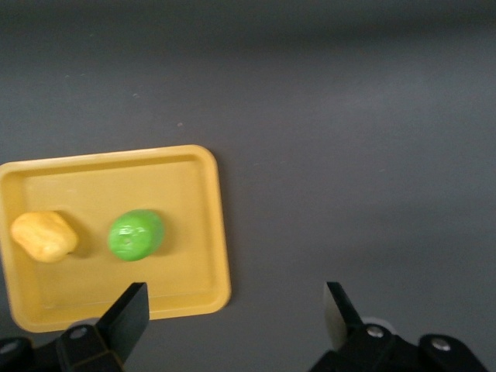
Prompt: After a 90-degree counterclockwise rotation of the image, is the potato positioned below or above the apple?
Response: Below

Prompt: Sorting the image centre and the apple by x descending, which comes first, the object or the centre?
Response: The centre

